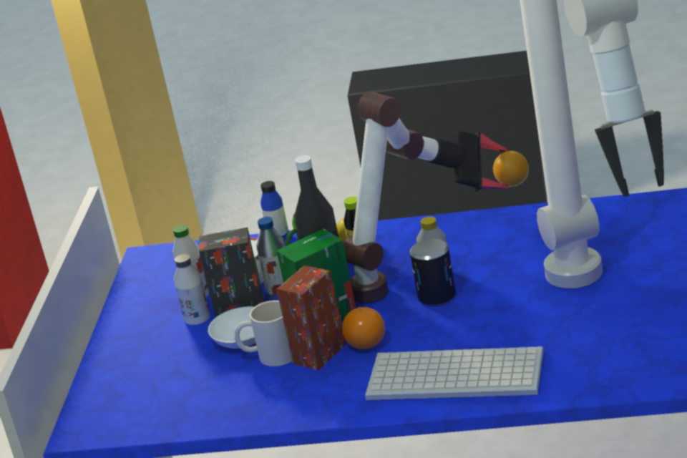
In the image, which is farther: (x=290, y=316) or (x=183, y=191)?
(x=183, y=191)

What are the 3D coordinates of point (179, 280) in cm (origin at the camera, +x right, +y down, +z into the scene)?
(-31.5, 10.0, 310.5)

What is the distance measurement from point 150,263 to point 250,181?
1986mm

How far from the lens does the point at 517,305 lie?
3009mm

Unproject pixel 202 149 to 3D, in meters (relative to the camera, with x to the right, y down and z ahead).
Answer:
(-0.493, -0.277, 5.649)

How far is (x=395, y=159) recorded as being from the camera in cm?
473.2

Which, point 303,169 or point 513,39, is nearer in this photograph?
point 303,169

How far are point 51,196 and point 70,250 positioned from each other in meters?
2.374

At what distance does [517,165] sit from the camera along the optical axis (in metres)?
3.283

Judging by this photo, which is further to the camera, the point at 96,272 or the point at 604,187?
the point at 604,187

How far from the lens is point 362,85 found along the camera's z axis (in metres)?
4.680

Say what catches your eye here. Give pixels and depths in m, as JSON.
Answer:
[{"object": "mug", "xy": [267, 334], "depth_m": 2.935}, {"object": "box", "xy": [310, 317], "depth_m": 2.883}]

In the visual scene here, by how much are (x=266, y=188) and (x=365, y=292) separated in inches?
14.68

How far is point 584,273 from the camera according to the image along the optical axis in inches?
118.42

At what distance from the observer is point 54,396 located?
302.4 centimetres

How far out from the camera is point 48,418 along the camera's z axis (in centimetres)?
297.8

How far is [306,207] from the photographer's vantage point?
303.6 cm

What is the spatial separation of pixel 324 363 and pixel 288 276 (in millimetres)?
180
